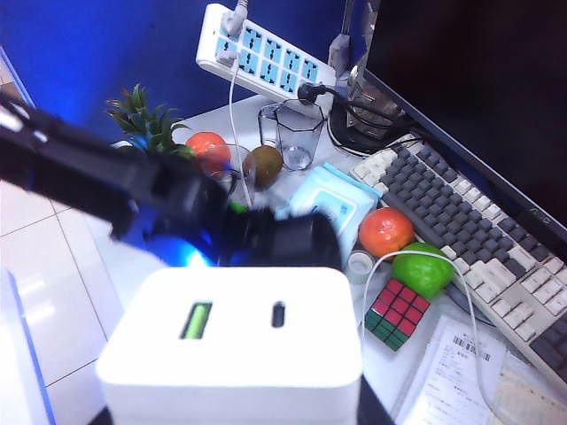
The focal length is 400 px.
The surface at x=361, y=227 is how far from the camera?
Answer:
Approximately 59.8 cm.
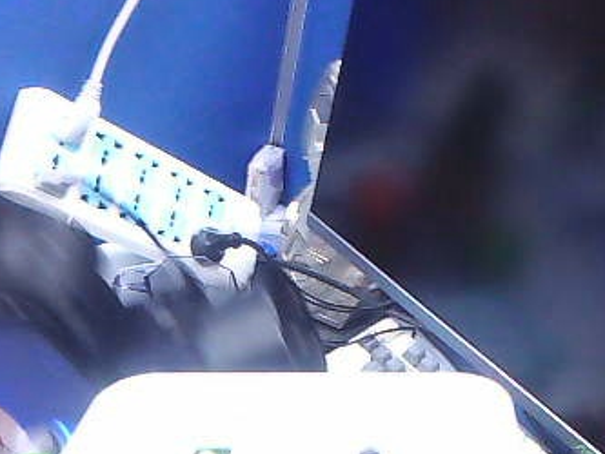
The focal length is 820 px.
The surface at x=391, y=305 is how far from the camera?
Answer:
Approximately 82.8 cm.
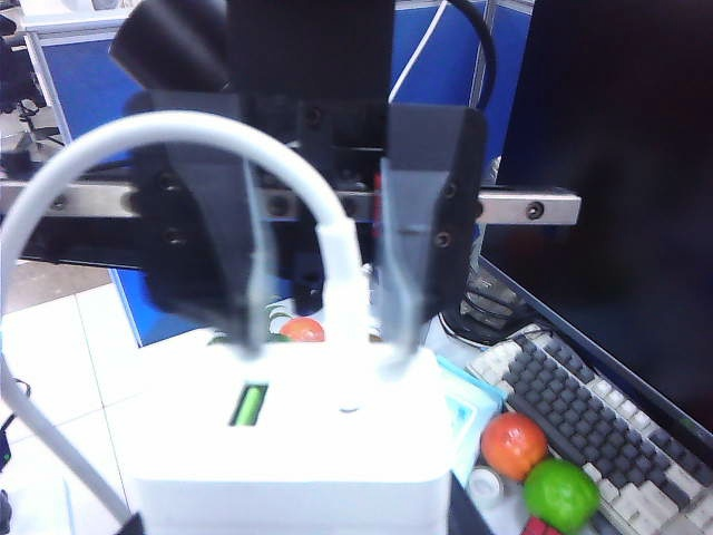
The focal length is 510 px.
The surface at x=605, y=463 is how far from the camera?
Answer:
Approximately 61.1 cm.
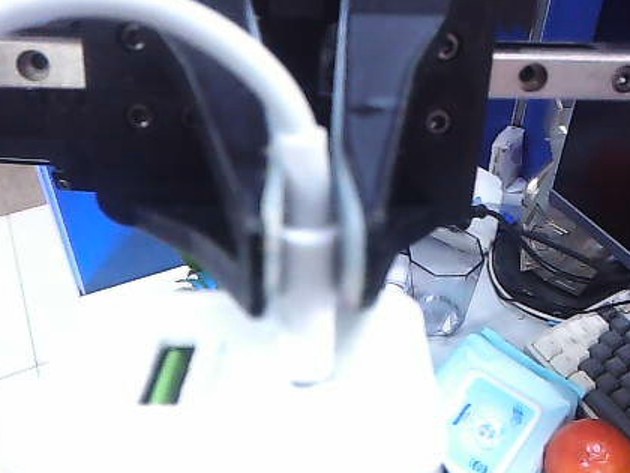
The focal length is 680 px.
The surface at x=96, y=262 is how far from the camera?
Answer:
Approximately 77.5 cm.
